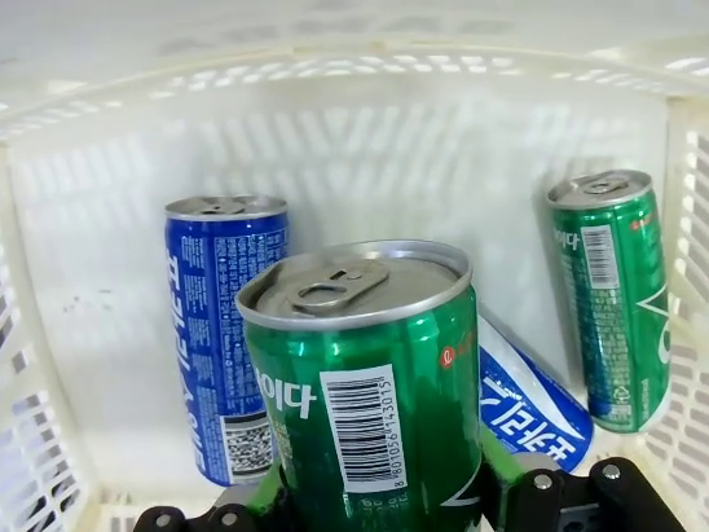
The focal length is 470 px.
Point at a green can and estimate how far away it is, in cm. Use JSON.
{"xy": [362, 329], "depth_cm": 9.2}
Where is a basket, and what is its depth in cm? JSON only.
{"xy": [410, 117], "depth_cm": 20.0}
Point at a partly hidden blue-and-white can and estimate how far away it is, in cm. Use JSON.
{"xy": [529, 410], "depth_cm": 20.7}
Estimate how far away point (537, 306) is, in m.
0.239
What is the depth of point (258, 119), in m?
0.196
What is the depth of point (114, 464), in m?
0.267
